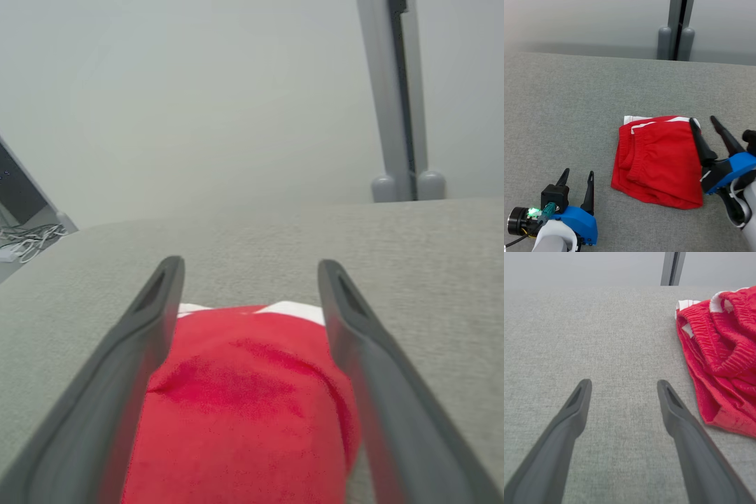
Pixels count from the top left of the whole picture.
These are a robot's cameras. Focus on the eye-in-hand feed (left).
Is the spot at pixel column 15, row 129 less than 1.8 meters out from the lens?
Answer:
yep
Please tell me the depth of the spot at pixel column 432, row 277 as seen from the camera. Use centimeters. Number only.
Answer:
21.6
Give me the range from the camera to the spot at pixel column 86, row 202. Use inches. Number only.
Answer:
38.3
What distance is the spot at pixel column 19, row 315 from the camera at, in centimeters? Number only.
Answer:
37.1
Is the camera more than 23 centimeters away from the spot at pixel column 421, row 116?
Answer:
yep
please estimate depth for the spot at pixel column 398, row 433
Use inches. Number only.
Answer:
2.4
